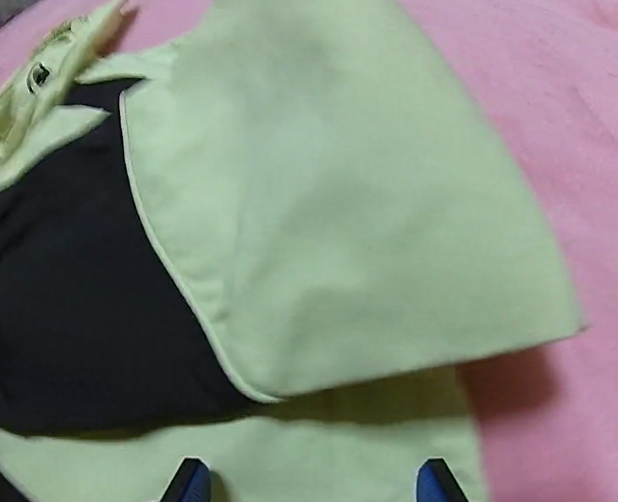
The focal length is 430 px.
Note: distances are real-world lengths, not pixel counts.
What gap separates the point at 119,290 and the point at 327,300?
4.01 inches

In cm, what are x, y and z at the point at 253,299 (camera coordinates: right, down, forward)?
(-1.6, 1.3, 11.8)

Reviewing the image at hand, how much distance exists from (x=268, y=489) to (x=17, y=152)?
332 mm

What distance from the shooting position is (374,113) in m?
0.107

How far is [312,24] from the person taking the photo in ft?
0.422

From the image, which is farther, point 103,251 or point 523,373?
point 103,251

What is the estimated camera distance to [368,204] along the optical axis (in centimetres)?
10.2

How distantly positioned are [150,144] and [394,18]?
142 mm

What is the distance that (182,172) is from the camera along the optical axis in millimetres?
187

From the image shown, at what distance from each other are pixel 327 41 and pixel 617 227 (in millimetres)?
122

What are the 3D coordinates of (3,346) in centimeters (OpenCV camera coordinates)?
(-15.6, 3.8, 17.1)

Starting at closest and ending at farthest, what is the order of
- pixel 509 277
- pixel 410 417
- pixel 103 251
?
pixel 509 277
pixel 410 417
pixel 103 251

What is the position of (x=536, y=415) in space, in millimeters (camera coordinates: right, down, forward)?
(69, 46, 107)

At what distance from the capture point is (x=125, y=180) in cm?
20.4

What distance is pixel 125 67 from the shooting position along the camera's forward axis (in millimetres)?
294

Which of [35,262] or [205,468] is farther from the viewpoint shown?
[35,262]

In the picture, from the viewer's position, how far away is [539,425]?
0.346 ft

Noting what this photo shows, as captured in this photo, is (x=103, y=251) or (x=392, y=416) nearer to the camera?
(x=392, y=416)

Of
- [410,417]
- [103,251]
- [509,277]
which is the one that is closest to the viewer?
[509,277]

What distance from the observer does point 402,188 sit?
3.84 inches

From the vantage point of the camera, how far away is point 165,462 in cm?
12.0

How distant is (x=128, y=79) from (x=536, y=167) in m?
0.271

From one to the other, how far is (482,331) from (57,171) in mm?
260
